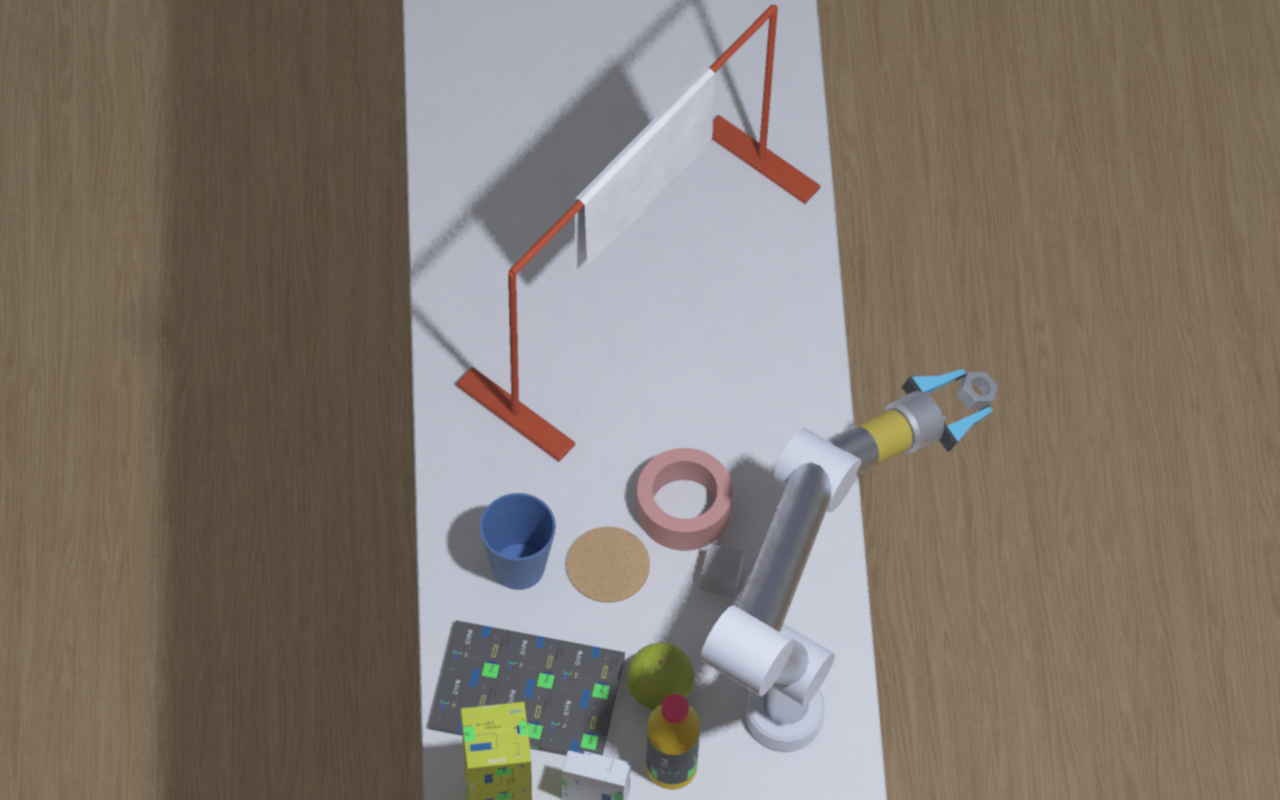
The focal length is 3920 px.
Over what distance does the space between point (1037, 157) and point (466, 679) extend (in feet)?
6.005

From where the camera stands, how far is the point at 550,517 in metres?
4.489

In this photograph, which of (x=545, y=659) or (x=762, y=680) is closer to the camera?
(x=762, y=680)

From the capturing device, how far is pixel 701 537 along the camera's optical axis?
4.557 metres

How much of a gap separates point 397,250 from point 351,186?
13.4cm

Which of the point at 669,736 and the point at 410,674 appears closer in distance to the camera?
the point at 669,736

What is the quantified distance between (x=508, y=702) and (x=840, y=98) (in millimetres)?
1809

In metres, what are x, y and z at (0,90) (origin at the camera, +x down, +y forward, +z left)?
(-0.474, 6.008, 0.979)

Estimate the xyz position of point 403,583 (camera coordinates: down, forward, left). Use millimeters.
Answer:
(262, 5609, 338)

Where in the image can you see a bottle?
[673,743]

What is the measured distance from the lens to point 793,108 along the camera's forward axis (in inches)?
192.20

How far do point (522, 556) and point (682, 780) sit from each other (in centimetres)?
34.4

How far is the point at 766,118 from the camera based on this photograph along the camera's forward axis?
15.581ft

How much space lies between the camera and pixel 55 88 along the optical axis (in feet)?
19.721

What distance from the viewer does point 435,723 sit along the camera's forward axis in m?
4.457

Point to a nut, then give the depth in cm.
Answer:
[972, 397], 447.9 cm

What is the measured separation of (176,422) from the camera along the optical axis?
18.802 feet

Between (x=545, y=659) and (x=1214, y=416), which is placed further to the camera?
(x=1214, y=416)

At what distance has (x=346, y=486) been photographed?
5.684 m
